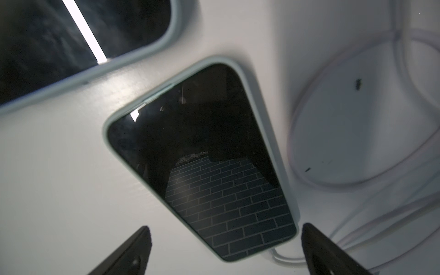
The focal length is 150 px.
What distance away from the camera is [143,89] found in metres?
0.076

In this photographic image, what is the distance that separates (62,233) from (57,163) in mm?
64

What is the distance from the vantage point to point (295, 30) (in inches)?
2.89

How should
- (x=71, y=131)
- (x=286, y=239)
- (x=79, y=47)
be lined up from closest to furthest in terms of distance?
1. (x=79, y=47)
2. (x=71, y=131)
3. (x=286, y=239)

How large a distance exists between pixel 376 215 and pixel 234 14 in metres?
0.215

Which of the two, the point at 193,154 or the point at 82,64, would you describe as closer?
the point at 82,64

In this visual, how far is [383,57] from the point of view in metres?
0.084

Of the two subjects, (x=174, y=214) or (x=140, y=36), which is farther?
(x=174, y=214)

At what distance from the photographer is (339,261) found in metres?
0.064

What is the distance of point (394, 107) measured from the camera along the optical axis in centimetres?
10.0

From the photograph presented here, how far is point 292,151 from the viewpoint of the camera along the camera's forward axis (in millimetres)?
107

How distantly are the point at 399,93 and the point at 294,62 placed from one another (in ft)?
0.246

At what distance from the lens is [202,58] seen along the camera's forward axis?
0.240 ft

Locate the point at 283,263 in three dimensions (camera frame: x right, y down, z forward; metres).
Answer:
(0.071, 0.132, 0.181)

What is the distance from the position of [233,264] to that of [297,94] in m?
0.173

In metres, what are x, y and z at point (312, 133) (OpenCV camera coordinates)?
(0.060, -0.006, 0.103)

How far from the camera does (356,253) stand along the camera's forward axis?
0.194 meters
